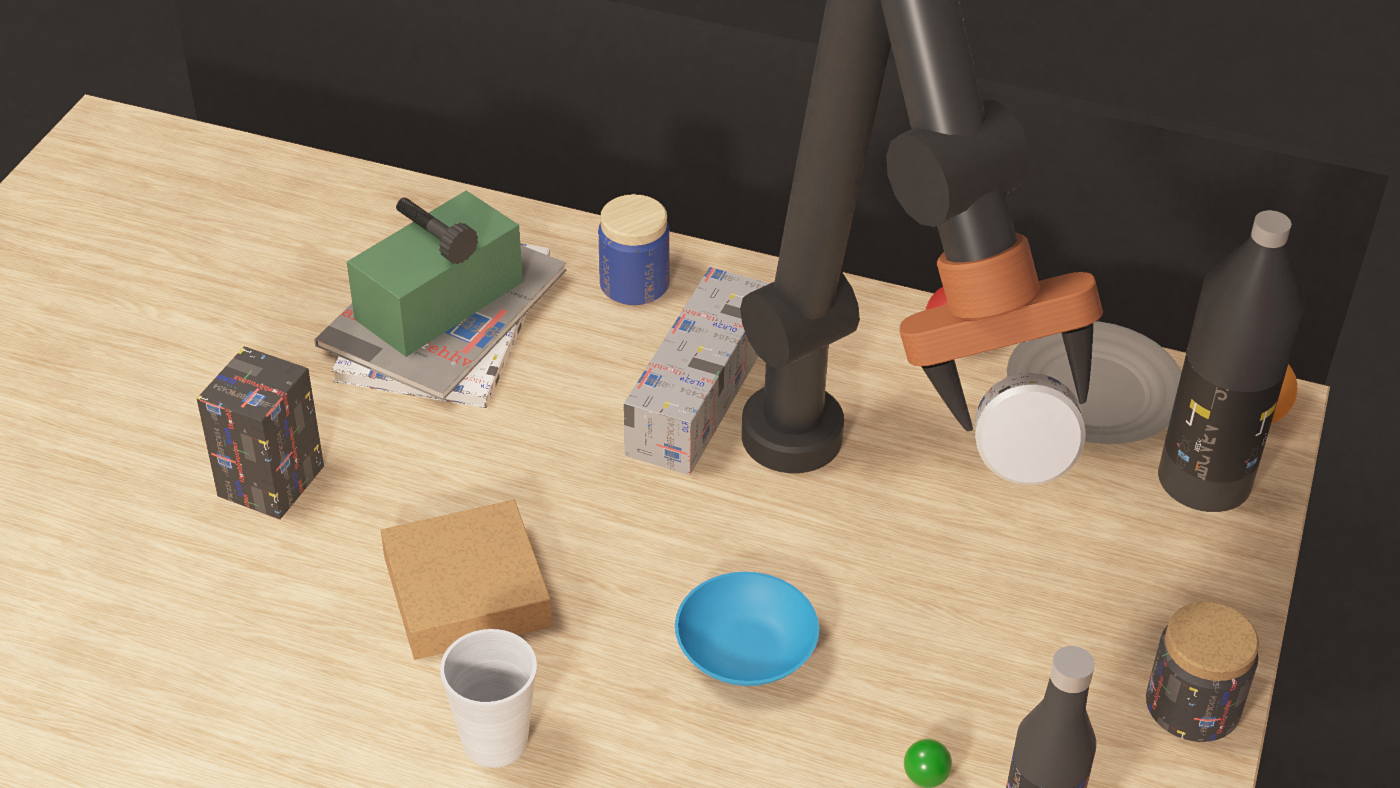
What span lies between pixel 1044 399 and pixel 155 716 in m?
0.782

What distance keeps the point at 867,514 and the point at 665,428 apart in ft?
0.665

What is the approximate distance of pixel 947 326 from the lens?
158.8 centimetres

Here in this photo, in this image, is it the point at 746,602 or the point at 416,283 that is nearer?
the point at 746,602

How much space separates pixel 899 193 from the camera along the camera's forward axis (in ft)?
5.176

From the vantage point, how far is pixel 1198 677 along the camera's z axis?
168.4cm

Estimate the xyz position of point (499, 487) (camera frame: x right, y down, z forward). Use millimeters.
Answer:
(-187, 87, 1936)

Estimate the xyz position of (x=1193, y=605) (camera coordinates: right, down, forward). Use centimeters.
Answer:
(40.8, 17.5, 171.9)

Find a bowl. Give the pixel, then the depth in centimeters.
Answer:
[746, 628], 181.4 centimeters

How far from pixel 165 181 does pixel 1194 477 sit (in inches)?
44.65

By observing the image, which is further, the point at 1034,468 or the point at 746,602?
the point at 746,602

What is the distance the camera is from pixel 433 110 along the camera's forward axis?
98.68 inches

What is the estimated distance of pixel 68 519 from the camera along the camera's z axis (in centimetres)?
190.0

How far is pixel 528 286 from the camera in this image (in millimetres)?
2102

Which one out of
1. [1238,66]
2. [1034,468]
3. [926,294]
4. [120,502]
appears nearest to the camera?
[1034,468]

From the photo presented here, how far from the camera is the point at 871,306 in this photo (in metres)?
2.126

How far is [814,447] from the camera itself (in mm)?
1934

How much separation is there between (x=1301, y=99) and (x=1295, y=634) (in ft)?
4.221
